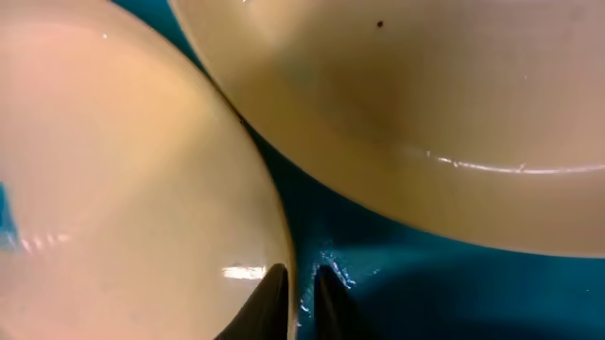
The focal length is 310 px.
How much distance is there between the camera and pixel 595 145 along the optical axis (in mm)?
75

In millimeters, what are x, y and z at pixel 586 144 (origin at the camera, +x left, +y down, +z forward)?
(-72, -6, 76)

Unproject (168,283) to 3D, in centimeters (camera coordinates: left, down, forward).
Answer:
(5.4, 4.8, 12.6)

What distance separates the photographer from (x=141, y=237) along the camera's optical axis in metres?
0.124

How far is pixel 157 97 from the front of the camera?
106 mm

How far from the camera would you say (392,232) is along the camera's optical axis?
0.104 m

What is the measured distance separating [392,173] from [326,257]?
0.140 feet

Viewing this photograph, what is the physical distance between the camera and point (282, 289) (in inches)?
3.18

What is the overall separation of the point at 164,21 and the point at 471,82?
0.095 m

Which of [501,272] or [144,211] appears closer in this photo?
[501,272]

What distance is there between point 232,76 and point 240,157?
0.028 m

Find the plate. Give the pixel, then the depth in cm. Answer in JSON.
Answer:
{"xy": [124, 189], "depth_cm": 12.0}

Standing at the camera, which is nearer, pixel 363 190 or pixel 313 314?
pixel 363 190

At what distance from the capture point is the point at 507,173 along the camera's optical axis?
8.2 cm

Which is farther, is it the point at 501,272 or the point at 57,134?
the point at 57,134

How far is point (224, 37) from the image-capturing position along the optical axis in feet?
0.281

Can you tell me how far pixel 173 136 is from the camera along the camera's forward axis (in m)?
0.108

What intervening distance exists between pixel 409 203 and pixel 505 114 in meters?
0.034
